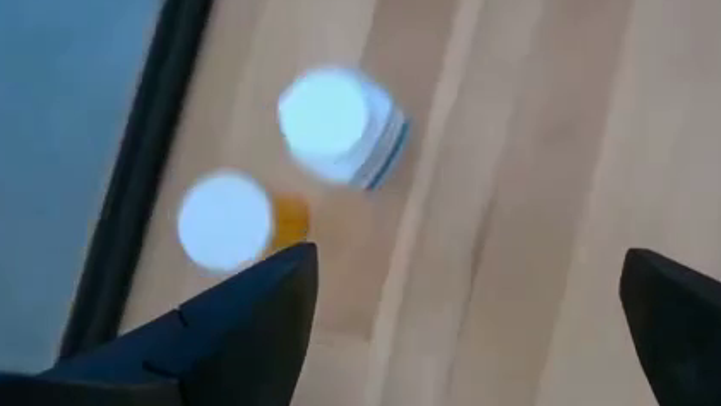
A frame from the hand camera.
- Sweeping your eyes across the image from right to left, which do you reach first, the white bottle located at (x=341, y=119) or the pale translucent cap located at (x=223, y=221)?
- the white bottle
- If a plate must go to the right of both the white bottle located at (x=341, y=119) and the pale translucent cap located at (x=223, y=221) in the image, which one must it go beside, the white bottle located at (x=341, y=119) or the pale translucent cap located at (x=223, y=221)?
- the white bottle
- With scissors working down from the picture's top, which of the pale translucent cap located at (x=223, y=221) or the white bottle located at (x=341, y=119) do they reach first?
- the white bottle
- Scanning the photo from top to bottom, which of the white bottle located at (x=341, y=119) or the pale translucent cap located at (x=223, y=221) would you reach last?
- the pale translucent cap
